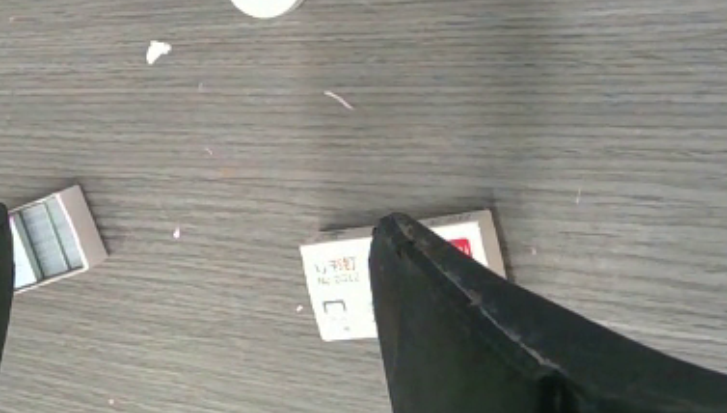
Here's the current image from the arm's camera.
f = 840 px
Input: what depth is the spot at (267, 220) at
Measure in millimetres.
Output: 272 mm
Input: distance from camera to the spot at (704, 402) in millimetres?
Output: 71 mm
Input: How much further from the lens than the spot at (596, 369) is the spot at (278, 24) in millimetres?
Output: 169 mm
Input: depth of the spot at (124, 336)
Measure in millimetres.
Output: 304 mm
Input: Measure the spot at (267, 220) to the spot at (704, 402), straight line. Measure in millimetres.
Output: 209 mm
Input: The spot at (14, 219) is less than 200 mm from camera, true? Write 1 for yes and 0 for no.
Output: 0
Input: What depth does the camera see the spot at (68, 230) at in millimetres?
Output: 290 mm
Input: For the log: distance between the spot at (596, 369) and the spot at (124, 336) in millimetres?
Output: 248 mm
